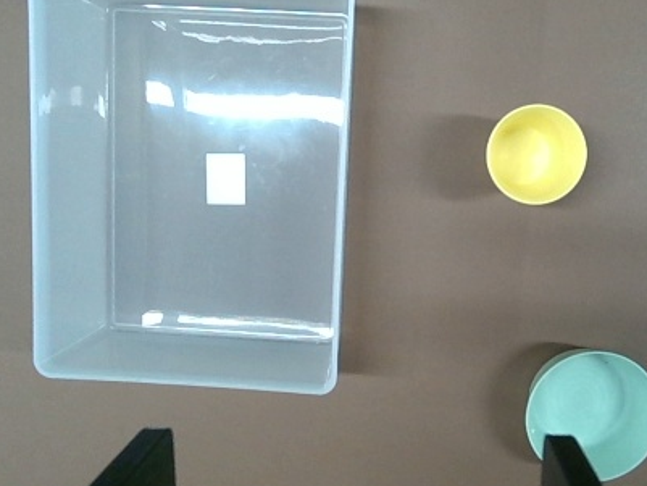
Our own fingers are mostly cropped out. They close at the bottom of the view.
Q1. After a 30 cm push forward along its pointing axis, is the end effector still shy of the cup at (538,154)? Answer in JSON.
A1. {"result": true}

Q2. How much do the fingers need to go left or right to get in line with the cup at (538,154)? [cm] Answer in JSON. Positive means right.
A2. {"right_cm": 13.2}

